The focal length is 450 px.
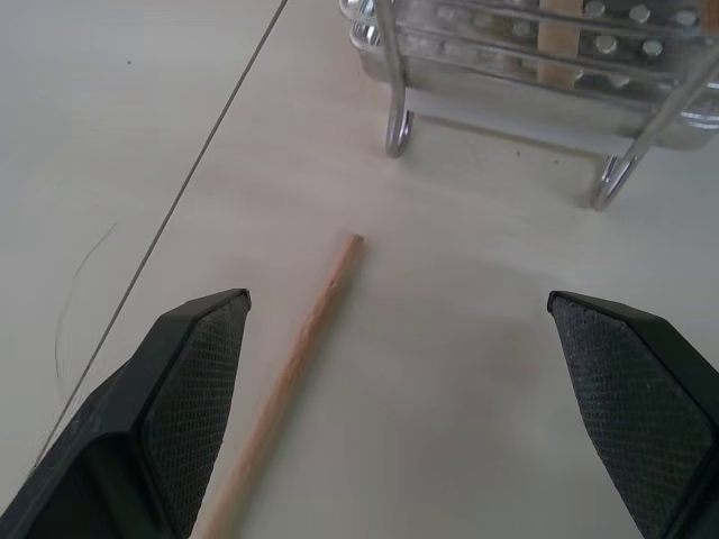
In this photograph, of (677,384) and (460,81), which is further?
(460,81)

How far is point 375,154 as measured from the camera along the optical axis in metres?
0.14

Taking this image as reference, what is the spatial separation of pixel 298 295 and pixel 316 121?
0.06m

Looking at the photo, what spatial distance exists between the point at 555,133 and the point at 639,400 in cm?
6.6

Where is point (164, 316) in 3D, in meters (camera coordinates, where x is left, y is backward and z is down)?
(0.034, -0.078, 0.007)

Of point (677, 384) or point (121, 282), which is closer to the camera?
point (677, 384)

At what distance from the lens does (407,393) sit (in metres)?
0.12

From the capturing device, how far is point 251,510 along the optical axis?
4.61 inches

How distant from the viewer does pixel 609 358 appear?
0.260 ft

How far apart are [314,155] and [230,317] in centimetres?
7.0

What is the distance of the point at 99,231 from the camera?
153 millimetres

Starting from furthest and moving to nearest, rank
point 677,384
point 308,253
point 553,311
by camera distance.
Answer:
point 308,253, point 553,311, point 677,384

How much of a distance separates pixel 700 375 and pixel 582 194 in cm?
7.0

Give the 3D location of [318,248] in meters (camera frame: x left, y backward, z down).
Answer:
(0.012, -0.133, -0.007)

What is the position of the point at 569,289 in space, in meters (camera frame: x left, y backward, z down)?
(-0.055, -0.116, 0.004)

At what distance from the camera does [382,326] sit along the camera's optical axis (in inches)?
4.81

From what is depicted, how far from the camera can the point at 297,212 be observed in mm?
138

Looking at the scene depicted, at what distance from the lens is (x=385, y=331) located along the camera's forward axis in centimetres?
12.2

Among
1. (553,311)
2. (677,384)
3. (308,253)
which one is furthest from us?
(308,253)

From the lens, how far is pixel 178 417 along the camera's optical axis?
2.58 inches

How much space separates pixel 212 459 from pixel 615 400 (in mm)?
72

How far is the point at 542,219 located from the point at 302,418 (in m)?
0.09

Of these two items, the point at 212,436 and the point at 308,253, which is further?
the point at 308,253
